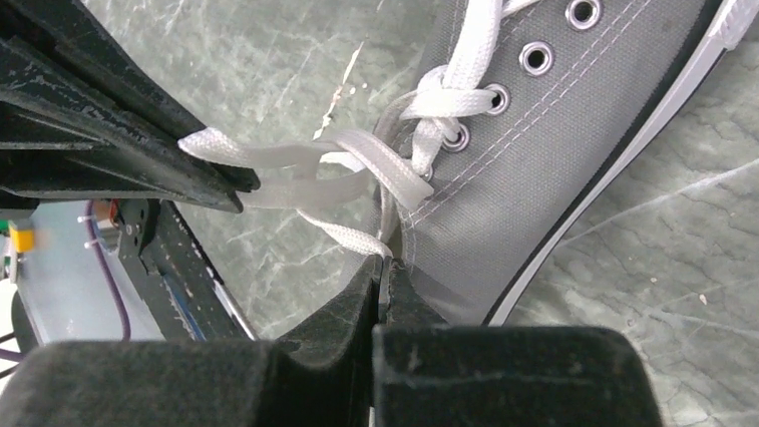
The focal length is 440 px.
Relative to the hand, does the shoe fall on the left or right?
right

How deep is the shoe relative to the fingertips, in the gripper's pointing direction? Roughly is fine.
3 centimetres

